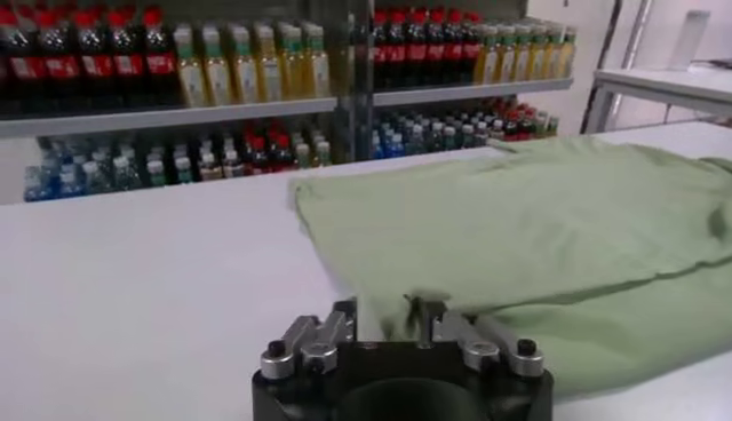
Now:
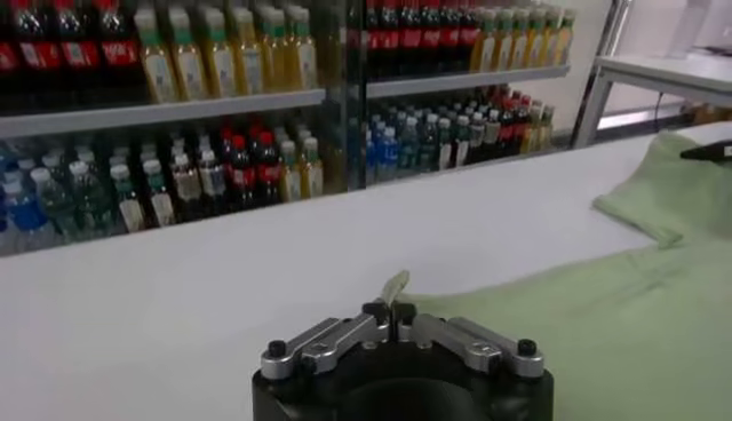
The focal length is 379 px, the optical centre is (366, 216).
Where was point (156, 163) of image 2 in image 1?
[186, 160]
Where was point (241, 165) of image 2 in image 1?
[260, 164]
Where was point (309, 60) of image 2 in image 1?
[322, 71]
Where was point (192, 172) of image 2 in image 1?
[217, 169]
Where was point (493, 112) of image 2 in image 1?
[497, 122]
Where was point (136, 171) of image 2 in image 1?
[169, 166]
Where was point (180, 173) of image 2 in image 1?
[206, 169]
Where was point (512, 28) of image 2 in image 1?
[514, 43]
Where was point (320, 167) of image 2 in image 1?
hidden
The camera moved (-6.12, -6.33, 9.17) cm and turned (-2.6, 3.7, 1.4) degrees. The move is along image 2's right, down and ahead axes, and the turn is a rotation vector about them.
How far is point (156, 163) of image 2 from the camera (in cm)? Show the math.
Same point in image 1: (186, 160)
Lens distortion: small
Corrected for the turn = (186, 160) rotated by (2.6, -3.7, -1.4) degrees = (152, 145)
Shift in y = 145 - 163 = -18 px
Pixels from centre = 145 - 216 = -71 px
Depth = (focal length × move down - pixels from centre × move ahead) / shift = (379 × (-6.33) - (-71) × 9.17) / (-18) = (-2399.07 - (-651.07)) / (-18) = -1748 / (-18) = 97.1 cm
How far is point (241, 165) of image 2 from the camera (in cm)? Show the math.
Same point in image 1: (260, 164)
Lens distortion: small
Corrected for the turn = (260, 164) rotated by (2.6, -3.7, -1.4) degrees = (231, 148)
Shift in y = 148 - 165 = -17 px
Pixels from centre = 148 - 216 = -68 px
Depth = (focal length × move down - pixels from centre × move ahead) / shift = (379 × (-6.33) - (-68) × 9.17) / (-17) = (-2399.07 - (-623.56)) / (-17) = -1775.51 / (-17) = 104.4 cm
